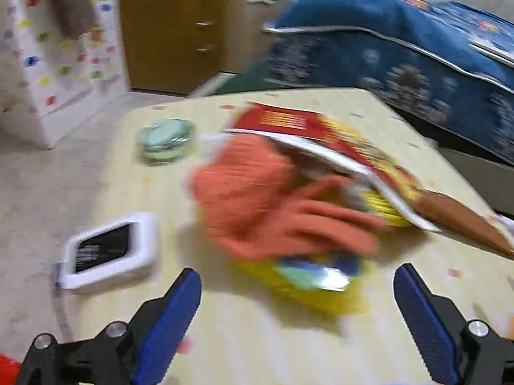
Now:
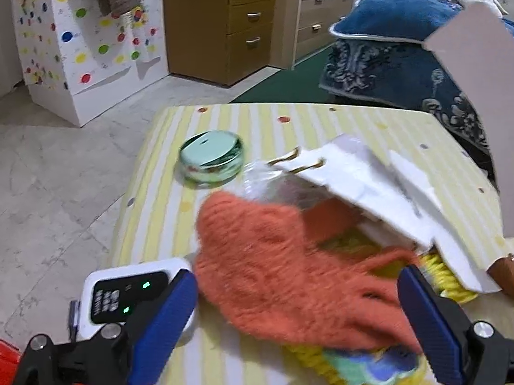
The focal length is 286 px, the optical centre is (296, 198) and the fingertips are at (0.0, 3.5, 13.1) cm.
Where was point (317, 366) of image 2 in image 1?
[269, 279]
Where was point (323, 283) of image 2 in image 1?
[270, 208]
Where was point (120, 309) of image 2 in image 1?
[99, 257]
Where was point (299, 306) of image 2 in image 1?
[253, 227]
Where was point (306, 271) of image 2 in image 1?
[260, 199]
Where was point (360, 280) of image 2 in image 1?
[301, 202]
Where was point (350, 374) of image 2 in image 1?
[298, 280]
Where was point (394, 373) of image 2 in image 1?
[338, 277]
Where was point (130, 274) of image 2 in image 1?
[106, 230]
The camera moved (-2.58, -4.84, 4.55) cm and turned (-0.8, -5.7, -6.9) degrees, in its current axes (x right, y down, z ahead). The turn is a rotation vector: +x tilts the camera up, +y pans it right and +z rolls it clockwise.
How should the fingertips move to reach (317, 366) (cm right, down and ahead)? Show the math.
In image 1: (269, 279)
Lens distortion: too large to triangulate
Depth by eye ≈ 14.7 cm
Right of the camera ≈ 1.2 cm
Down from the camera ≈ 9.9 cm
Offset = (right, down, depth) - fingertips = (1.2, 9.9, 14.7) - (0.0, 3.5, 13.1) = (1.2, 6.4, 1.6) cm
Between the fingers? no
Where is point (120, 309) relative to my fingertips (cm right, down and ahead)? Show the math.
In image 1: (99, 257)
Lens distortion: too large to triangulate
Depth by eye ≈ 15.8 cm
Right of the camera ≈ -12.1 cm
Down from the camera ≈ 7.6 cm
Offset = (right, down, depth) - fingertips = (-12.1, 7.6, 15.8) - (0.0, 3.5, 13.1) = (-12.1, 4.1, 2.7) cm
Between the fingers? no
